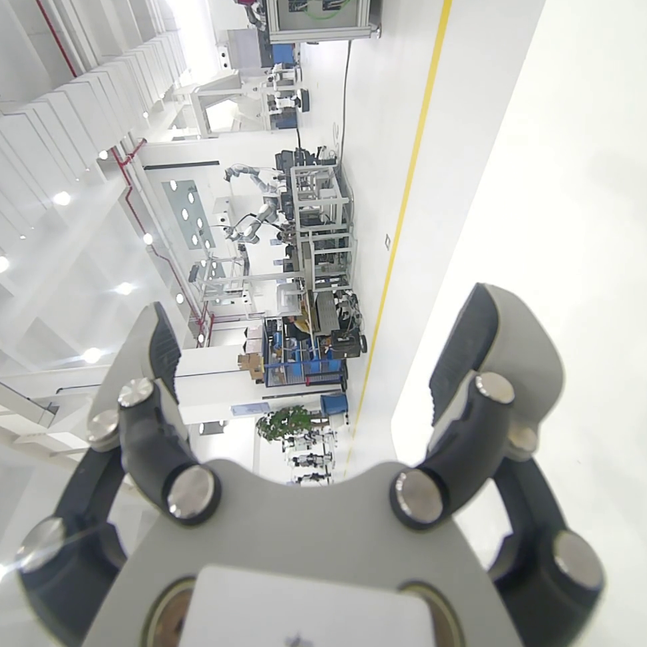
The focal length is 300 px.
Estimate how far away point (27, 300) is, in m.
4.022
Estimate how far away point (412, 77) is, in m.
1.960
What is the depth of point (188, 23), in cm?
557.8
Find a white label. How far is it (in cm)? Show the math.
Location: (242, 613)
Edge pixels: (188, 611), (429, 611)
Apparent size = 429 - 188 = 241 px
Actual size ≈ 3.6 cm
Depth = focal length * actual size / apparent size = 300 * 3.6 / 241 = 4.5 cm
